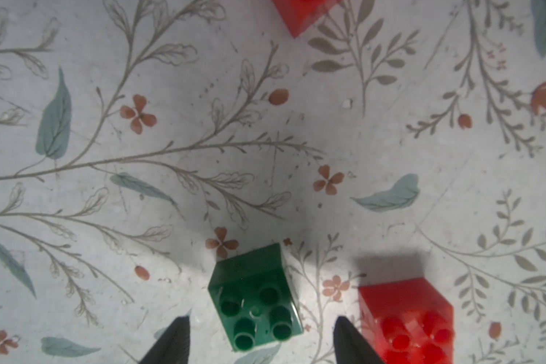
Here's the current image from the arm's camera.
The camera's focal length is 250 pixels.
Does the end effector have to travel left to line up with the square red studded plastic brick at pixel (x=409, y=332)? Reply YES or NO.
NO
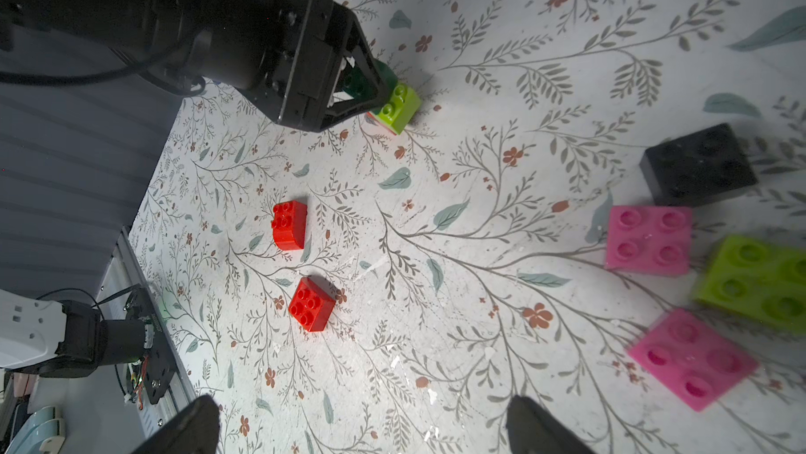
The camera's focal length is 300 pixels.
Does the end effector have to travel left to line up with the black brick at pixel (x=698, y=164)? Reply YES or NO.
NO
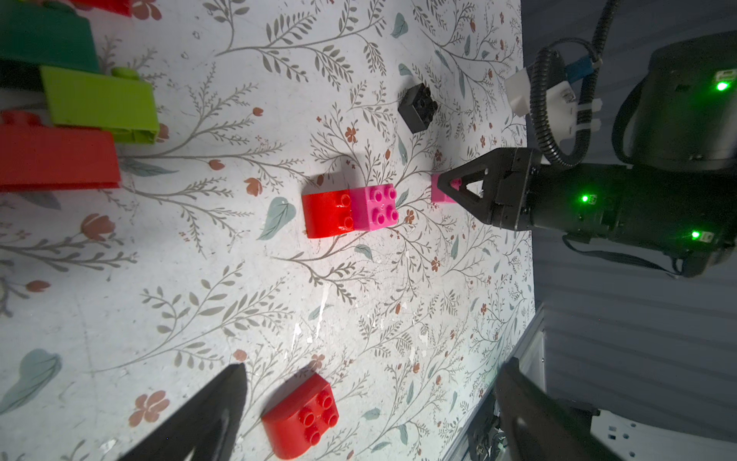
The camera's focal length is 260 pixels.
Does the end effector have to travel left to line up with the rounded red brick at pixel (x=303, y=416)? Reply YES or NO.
YES
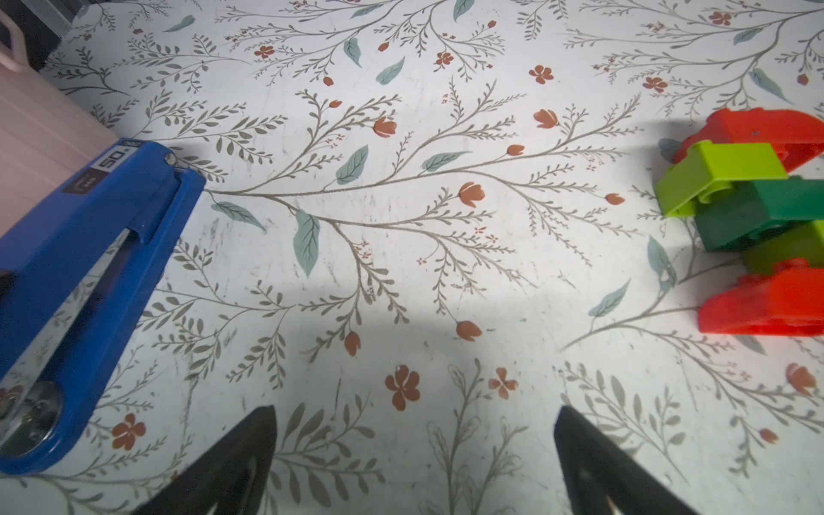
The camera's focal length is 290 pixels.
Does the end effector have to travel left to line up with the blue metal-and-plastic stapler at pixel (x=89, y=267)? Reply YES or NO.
YES
